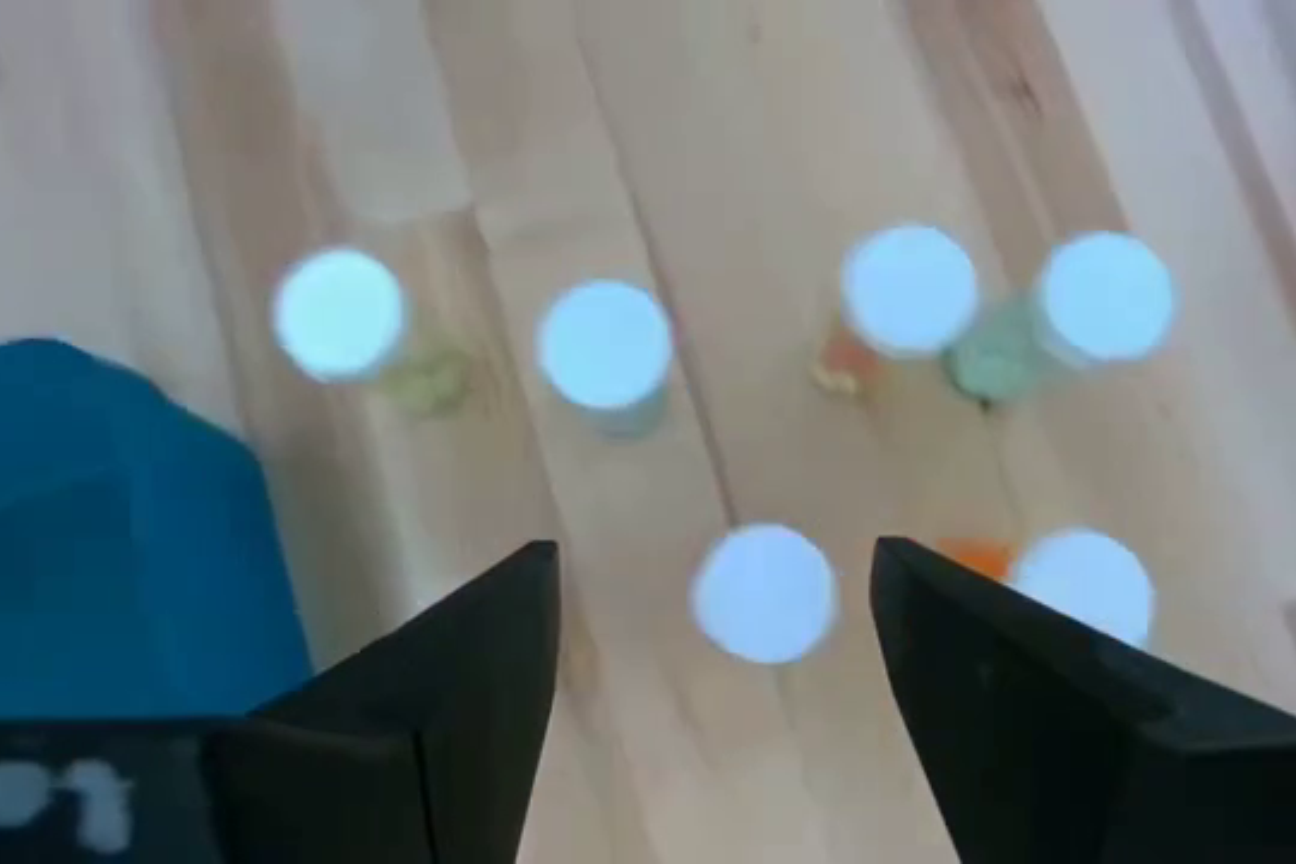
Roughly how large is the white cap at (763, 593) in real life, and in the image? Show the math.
Physical span ≈ 2.7 cm
Endpoints: (709, 557), (825, 634)
Apparent span = sqrt((825 - 709)^2 + (634 - 557)^2) = 139 px
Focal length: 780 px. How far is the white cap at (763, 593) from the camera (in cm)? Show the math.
Distance = focal length * physical span / apparent span = 780 * 2.7 / 139 = 15.2 cm
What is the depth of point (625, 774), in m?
0.20
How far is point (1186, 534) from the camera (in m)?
0.21
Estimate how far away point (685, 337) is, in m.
0.22
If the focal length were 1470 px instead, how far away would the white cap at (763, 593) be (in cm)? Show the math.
Distance = focal length * physical span / apparent span = 1470 * 2.7 / 139 = 28.6 cm
